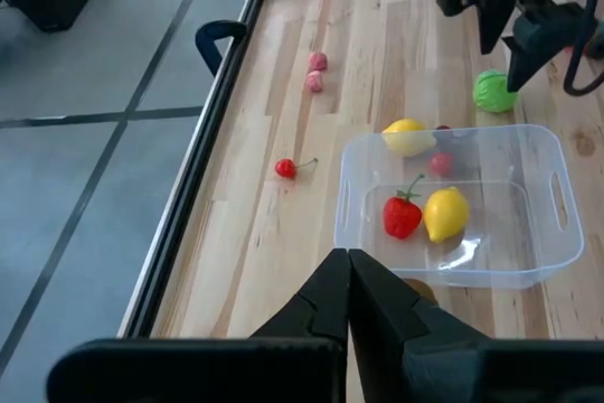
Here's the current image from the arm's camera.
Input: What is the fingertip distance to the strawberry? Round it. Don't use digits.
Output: Twenty-eight centimetres.
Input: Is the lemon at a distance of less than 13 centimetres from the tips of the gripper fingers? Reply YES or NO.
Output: NO.
